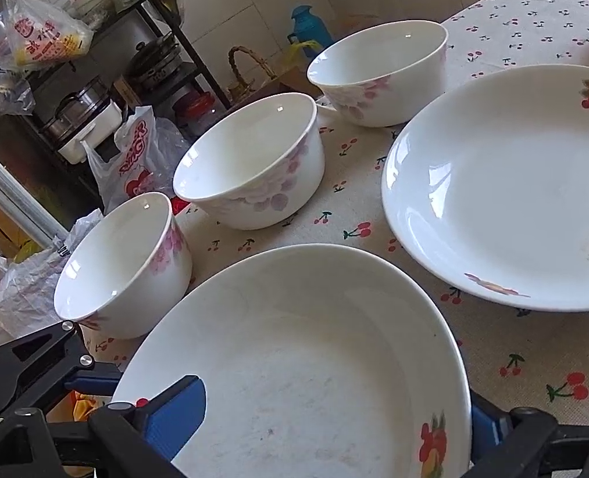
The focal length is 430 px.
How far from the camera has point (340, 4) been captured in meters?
1.697

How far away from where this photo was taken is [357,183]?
28.7 cm

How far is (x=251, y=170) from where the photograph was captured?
332mm

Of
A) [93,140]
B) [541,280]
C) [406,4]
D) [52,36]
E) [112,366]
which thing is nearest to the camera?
[541,280]

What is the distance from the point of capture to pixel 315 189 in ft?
0.943

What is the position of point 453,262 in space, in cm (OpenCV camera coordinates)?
(7.3, 1.0, 19.0)

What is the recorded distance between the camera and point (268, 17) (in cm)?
167.3

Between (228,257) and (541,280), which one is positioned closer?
(541,280)

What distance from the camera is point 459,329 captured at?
0.598 feet

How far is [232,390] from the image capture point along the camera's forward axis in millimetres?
182

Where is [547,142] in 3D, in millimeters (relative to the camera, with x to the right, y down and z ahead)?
(152, -63, 228)

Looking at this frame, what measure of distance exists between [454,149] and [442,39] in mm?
96

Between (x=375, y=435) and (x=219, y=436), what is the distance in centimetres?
7.1

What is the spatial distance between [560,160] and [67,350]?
0.304 meters

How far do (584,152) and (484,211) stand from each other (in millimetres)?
77

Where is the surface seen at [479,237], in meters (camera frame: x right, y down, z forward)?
(0.095, -0.002, 0.210)

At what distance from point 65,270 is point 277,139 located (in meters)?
0.189

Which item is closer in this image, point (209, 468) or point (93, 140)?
point (209, 468)

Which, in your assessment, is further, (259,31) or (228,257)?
(259,31)

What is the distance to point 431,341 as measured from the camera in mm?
129

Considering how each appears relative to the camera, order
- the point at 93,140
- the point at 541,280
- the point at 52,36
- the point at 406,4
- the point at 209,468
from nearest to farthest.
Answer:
the point at 209,468, the point at 541,280, the point at 52,36, the point at 93,140, the point at 406,4

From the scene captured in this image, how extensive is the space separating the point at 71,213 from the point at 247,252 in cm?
123.9

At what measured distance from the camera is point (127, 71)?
1416 millimetres
